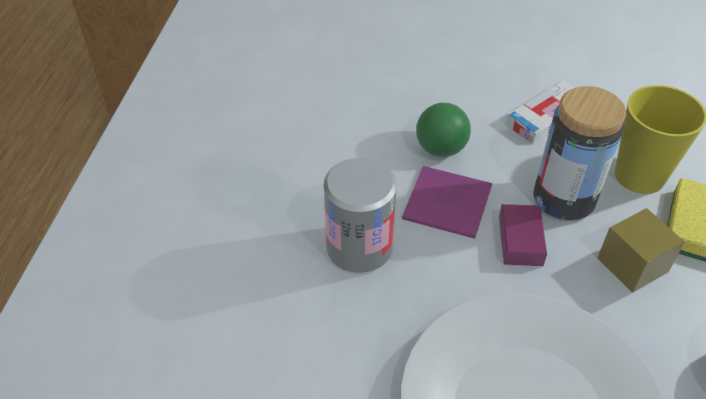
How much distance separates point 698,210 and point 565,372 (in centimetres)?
26.3

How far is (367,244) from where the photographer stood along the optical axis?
2.528 ft

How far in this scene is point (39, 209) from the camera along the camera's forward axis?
2.024 m

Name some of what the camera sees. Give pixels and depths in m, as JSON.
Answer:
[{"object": "ball", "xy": [443, 130], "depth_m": 0.881}, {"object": "box", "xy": [537, 113], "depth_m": 0.953}]

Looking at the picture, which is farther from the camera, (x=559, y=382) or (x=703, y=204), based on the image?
(x=703, y=204)

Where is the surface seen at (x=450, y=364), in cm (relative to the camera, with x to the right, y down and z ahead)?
(9.5, 16.1, 72.7)

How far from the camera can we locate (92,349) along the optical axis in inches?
29.47

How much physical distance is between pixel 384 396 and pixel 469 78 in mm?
495

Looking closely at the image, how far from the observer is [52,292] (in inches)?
31.30

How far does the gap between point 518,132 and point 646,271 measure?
0.856 feet

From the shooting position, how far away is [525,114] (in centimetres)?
95.2

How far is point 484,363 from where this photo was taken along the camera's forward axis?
0.733 metres

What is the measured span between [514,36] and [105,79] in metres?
1.430

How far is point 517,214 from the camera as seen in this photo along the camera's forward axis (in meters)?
0.834

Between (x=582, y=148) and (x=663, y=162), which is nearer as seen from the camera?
(x=582, y=148)

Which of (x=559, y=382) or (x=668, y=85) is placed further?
(x=668, y=85)

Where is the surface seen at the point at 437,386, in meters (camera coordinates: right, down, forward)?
(0.080, 0.178, 0.710)

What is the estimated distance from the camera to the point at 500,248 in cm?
83.3
